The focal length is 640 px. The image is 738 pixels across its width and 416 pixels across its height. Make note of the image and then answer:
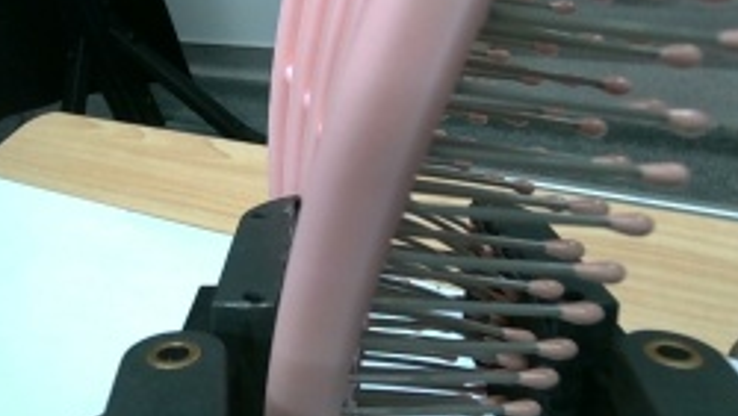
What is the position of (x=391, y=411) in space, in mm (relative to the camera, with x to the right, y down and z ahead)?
(3, 24, 76)

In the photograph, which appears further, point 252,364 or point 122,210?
point 122,210

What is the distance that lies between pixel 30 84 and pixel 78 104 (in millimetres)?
108

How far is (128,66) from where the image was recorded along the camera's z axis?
147.4 centimetres

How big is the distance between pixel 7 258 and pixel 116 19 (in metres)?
1.164

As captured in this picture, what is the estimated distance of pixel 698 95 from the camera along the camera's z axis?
136.9cm

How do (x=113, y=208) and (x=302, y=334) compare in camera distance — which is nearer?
(x=302, y=334)

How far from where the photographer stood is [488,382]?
0.077 metres

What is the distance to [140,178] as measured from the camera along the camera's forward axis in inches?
17.39

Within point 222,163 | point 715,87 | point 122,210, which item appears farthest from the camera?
point 715,87

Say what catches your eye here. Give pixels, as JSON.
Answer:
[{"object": "bristles", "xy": [535, 287]}]

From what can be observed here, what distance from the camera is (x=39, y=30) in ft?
4.521

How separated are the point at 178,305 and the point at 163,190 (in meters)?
0.128

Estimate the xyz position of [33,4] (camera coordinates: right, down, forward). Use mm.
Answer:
(-726, -442, 1347)

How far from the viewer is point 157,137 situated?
47.7 cm

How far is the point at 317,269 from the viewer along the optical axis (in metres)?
0.057

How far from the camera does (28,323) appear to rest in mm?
332

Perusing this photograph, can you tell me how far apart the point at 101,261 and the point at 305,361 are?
12.99 inches
